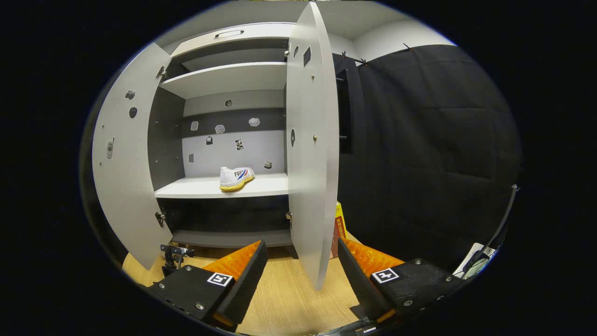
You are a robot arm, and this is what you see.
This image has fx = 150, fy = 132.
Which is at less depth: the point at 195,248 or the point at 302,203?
the point at 302,203
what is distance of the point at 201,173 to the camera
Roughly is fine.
approx. 24 in
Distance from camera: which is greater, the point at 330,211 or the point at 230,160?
the point at 230,160
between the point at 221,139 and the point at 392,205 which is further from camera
the point at 392,205
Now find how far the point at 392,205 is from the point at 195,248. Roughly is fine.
approx. 48 in
